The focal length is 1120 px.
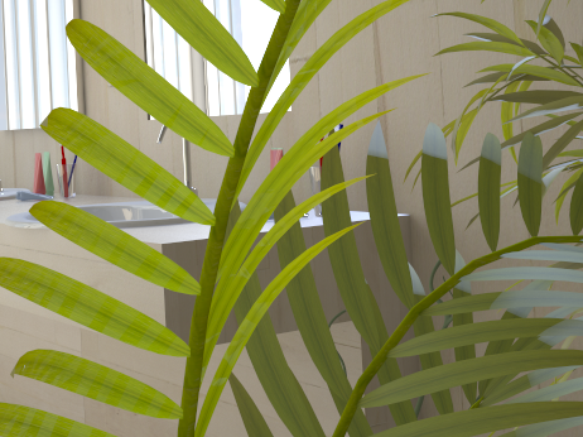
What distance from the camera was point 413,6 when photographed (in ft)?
6.74

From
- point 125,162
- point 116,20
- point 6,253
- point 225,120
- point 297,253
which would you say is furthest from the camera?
point 116,20

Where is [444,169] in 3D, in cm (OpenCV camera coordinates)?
(9, -3, 68)

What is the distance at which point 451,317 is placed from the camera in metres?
1.83

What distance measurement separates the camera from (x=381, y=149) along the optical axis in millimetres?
706

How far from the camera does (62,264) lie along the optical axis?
2143mm

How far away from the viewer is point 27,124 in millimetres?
3539

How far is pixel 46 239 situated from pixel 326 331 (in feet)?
5.49

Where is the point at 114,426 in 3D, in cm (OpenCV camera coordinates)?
(-46, 53, 293)

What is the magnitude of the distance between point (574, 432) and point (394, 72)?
2.33 ft

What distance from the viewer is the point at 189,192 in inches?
16.8

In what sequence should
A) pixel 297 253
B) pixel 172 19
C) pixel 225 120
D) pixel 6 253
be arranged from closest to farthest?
pixel 172 19 < pixel 297 253 < pixel 6 253 < pixel 225 120

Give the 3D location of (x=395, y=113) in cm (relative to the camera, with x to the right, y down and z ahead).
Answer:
(20, -20, 212)

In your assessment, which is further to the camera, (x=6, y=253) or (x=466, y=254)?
(x=6, y=253)

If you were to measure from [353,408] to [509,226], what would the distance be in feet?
4.52

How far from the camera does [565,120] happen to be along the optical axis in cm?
78

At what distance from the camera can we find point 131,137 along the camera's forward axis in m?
3.01

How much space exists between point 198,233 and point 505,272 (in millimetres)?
1378

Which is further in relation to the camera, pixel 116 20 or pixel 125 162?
pixel 116 20

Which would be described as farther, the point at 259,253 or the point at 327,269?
the point at 327,269

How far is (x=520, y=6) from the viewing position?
1843mm

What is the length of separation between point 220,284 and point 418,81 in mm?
1628

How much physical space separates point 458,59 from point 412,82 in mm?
130
